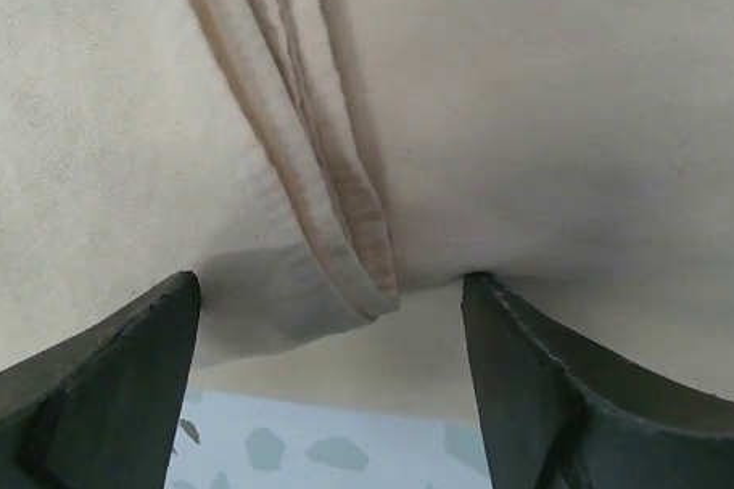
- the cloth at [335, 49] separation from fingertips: 5.4 cm
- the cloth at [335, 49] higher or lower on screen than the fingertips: higher
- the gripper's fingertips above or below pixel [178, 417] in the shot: above
